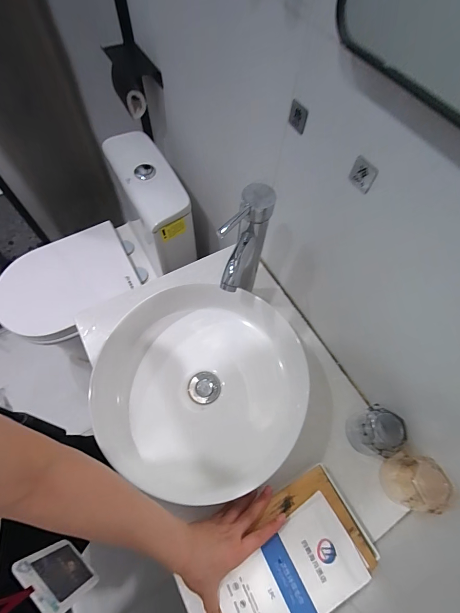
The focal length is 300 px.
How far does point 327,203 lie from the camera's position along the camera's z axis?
0.532m

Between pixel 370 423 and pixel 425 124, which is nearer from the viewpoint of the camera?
pixel 425 124

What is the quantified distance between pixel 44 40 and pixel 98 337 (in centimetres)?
79.6

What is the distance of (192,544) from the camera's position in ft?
1.212

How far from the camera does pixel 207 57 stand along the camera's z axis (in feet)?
2.196

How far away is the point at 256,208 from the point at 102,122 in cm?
105.0

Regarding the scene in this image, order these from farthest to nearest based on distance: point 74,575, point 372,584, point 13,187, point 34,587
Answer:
point 13,187
point 372,584
point 74,575
point 34,587

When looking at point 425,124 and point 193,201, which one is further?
point 193,201

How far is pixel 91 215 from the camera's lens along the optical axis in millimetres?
1181

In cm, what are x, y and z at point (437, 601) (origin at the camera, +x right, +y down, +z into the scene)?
(23.3, 33.0, 33.4)

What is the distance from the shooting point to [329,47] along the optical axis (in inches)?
13.23

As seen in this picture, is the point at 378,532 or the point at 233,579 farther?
the point at 378,532

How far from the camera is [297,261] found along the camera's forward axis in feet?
2.086

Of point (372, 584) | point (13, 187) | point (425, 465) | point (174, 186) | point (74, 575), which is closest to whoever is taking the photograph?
point (74, 575)

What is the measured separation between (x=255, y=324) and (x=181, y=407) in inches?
8.48

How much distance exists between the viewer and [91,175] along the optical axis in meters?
1.092

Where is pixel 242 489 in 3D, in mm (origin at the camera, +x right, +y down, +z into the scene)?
(18, 259, 423)

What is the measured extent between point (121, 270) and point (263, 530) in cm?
93.3

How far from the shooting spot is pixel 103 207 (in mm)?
1152

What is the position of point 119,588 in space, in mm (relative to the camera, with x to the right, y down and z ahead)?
(-354, 901, 954)

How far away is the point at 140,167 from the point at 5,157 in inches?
21.58

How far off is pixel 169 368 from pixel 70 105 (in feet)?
2.892

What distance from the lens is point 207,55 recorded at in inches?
26.23
